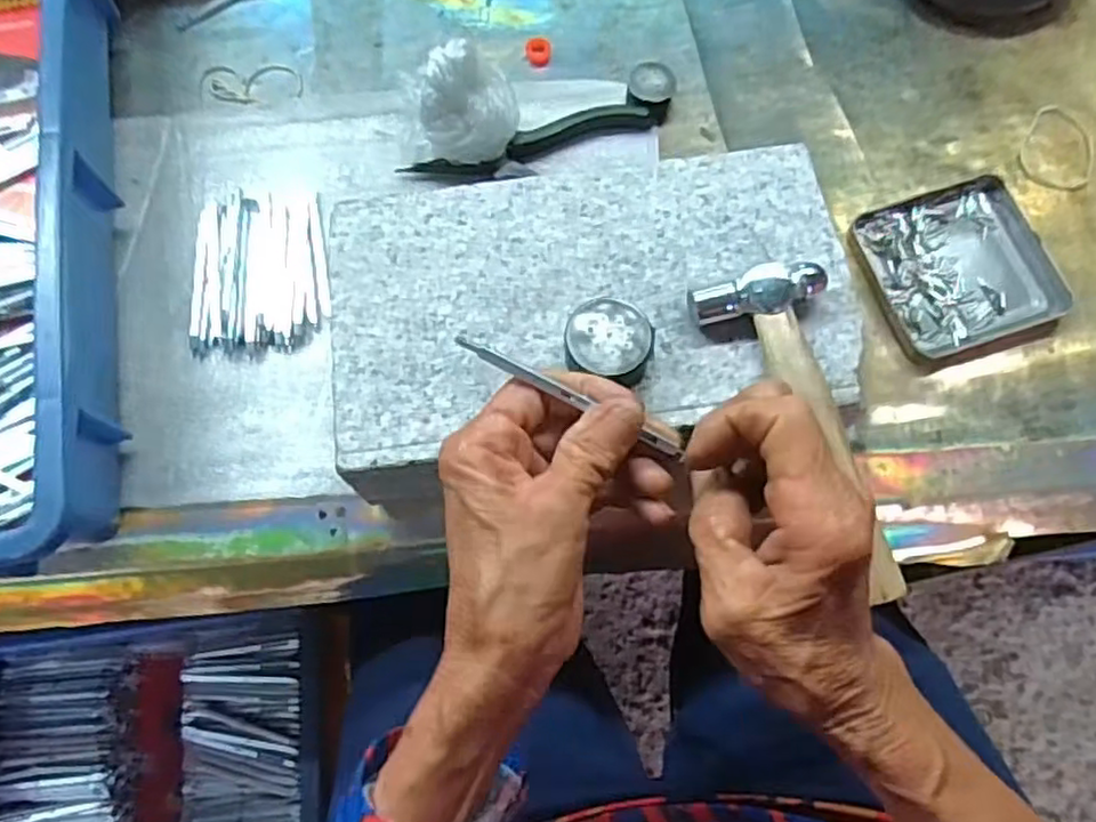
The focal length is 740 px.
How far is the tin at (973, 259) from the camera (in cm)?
43.7
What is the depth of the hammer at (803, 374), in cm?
31.5
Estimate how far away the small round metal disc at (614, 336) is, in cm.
33.2
